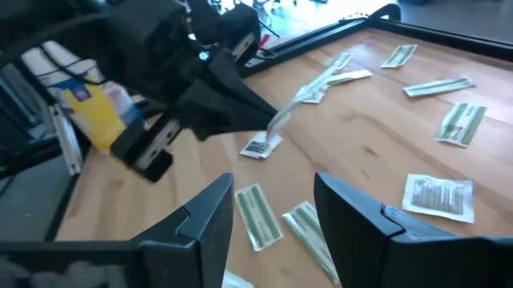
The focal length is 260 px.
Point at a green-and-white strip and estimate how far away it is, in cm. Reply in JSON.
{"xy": [262, 228], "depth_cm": 29.0}
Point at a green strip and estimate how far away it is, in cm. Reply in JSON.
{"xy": [243, 204], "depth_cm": 32.5}
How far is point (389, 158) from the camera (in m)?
0.314
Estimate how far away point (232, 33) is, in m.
0.249
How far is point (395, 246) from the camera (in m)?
0.058
